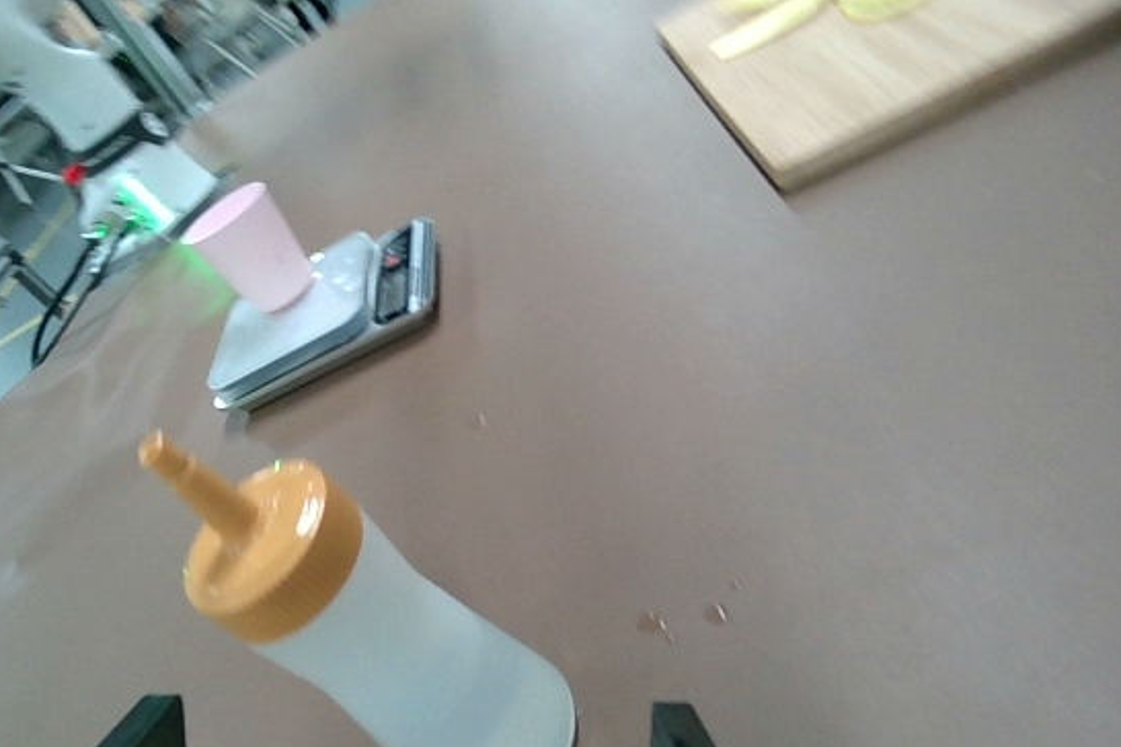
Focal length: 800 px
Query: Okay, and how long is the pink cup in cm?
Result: 10.4cm
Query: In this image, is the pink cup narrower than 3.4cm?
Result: no
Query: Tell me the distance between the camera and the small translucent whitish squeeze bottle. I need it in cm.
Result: 21.1cm
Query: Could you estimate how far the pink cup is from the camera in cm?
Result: 60.3cm
